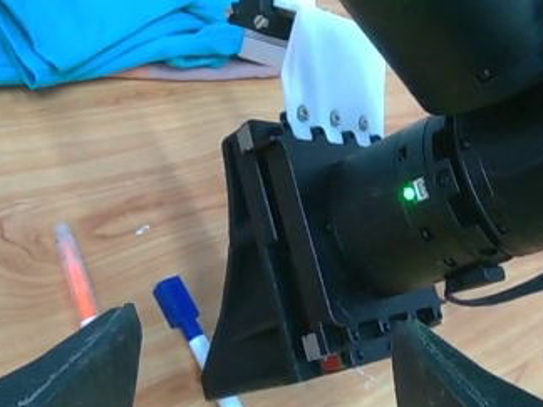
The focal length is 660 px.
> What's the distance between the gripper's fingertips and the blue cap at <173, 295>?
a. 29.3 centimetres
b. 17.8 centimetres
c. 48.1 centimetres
b.
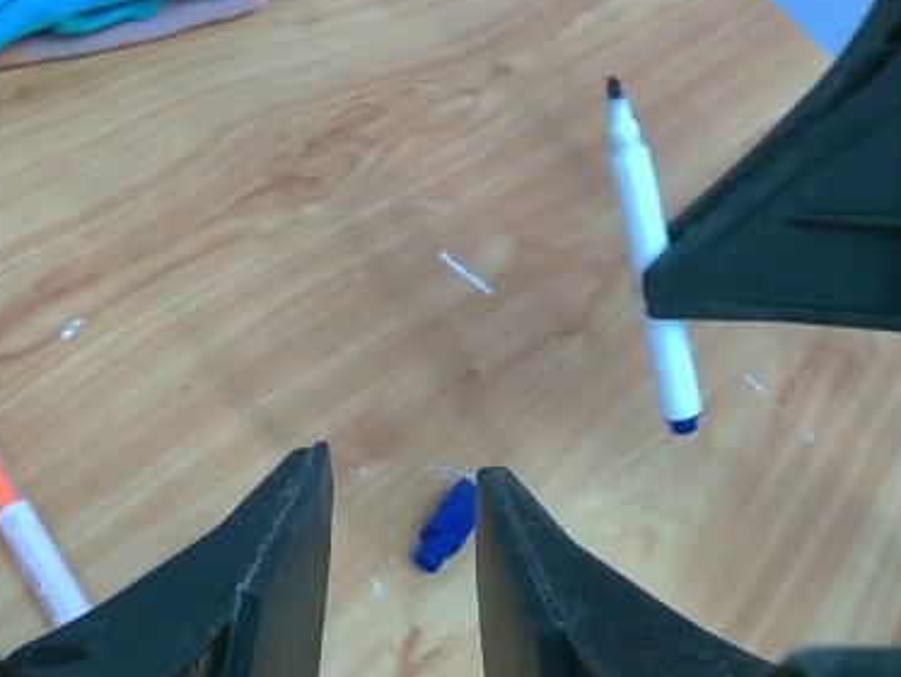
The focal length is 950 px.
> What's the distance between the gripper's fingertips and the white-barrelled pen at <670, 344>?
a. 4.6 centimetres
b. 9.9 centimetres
b.
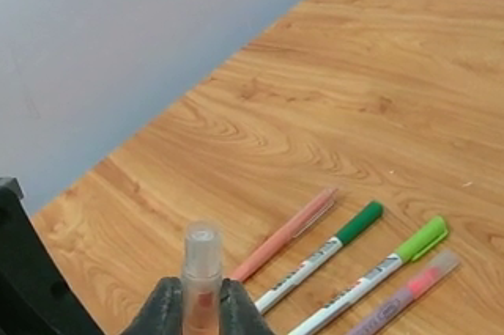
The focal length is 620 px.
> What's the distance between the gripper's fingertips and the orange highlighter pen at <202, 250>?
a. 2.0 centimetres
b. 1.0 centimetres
a.
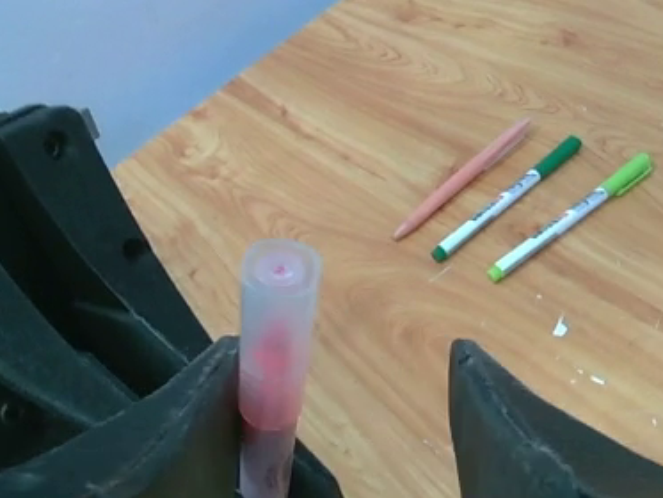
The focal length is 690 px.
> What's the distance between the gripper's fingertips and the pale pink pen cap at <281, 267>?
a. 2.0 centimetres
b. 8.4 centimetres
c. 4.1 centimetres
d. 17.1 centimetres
c.
